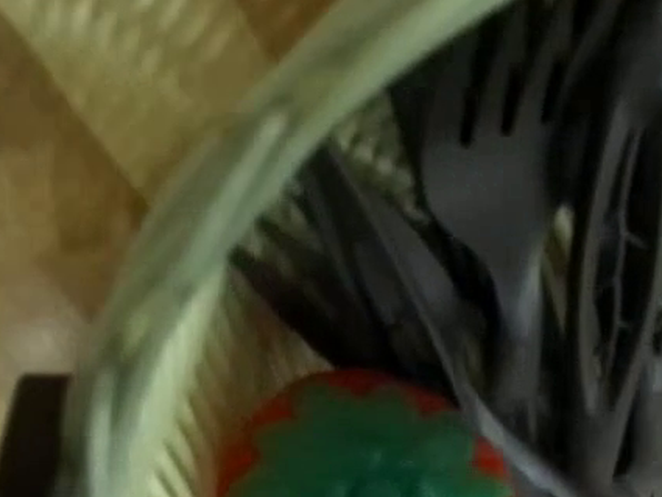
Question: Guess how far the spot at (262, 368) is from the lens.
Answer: It's roughly 19.8 cm from the lens.

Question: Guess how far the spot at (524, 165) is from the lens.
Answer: It's roughly 17.5 cm from the lens.

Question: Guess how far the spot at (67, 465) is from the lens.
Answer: It's roughly 12.9 cm from the lens.

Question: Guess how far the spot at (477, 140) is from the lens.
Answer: It's roughly 17.1 cm from the lens.

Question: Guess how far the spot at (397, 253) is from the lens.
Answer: It's roughly 17.5 cm from the lens.

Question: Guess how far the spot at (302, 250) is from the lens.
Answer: It's roughly 18.0 cm from the lens.

